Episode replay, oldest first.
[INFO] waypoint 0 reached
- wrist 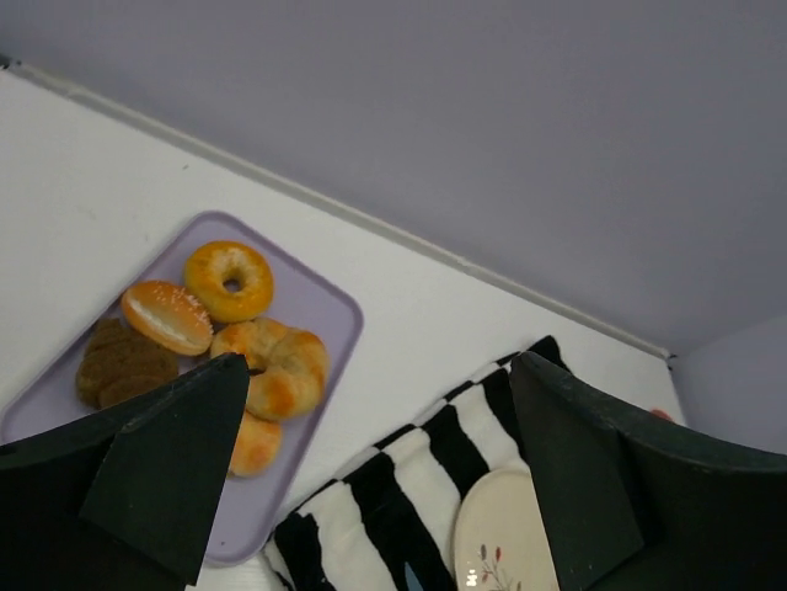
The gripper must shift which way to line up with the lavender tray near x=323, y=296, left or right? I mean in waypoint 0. left
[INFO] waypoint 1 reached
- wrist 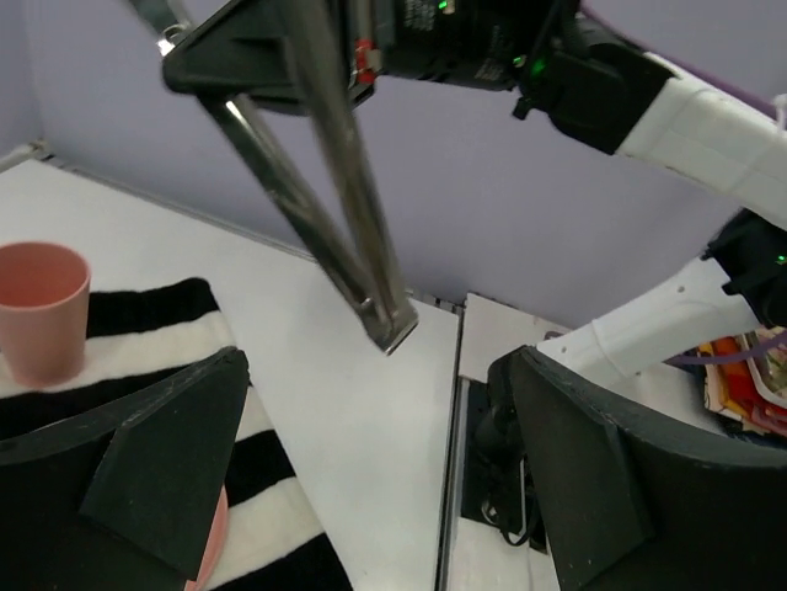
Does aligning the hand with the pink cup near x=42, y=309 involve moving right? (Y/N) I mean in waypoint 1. N
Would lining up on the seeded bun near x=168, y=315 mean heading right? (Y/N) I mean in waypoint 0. N
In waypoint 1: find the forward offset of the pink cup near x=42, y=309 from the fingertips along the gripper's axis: 161 millimeters
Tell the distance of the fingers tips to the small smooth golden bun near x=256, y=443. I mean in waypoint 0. 298 millimeters
